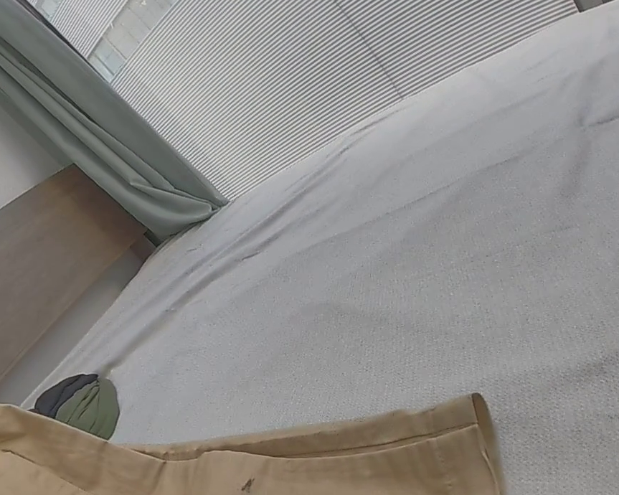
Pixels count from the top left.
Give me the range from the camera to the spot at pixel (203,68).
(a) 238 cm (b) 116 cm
(b)
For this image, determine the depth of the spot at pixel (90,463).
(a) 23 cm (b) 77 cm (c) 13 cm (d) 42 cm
(a)
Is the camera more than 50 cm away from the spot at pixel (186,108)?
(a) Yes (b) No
(a)
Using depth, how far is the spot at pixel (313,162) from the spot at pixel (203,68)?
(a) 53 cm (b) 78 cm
(a)
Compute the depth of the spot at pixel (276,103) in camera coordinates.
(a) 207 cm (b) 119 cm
(b)
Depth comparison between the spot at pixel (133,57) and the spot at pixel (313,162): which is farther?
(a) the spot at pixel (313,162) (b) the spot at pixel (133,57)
(b)
